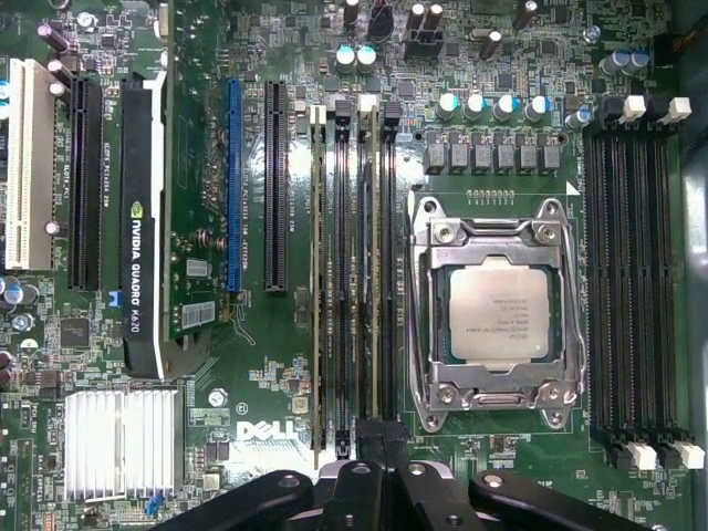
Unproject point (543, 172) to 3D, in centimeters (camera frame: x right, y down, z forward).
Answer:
(8.7, -4.5, 19.8)

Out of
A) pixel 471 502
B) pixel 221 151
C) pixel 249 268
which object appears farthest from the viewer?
pixel 249 268

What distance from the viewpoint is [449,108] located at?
190mm

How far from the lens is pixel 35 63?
0.581ft

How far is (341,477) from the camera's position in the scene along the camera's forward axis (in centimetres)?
10.9

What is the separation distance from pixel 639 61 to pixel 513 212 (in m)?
0.088

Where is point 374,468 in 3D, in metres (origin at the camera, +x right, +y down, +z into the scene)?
(0.006, 0.052, 0.115)

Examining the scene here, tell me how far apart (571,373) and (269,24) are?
206mm

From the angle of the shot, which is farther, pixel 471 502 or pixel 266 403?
pixel 266 403

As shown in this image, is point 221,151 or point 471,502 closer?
point 471,502

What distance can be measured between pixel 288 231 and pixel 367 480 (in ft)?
0.376

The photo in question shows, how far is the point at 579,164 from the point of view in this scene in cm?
20.0

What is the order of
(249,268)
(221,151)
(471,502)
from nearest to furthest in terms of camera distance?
1. (471,502)
2. (221,151)
3. (249,268)

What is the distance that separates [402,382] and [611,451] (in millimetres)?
91

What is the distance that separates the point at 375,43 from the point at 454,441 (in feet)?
0.597

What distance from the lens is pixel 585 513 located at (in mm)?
93

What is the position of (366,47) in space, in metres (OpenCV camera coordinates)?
(0.006, -0.098, 0.190)

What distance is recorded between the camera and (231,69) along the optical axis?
0.193m

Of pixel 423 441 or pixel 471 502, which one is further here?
pixel 423 441

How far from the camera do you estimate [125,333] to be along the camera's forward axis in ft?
0.397

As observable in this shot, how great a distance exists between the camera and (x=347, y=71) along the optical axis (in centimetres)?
19.5

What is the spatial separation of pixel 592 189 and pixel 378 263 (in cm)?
10.4

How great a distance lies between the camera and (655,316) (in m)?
0.197
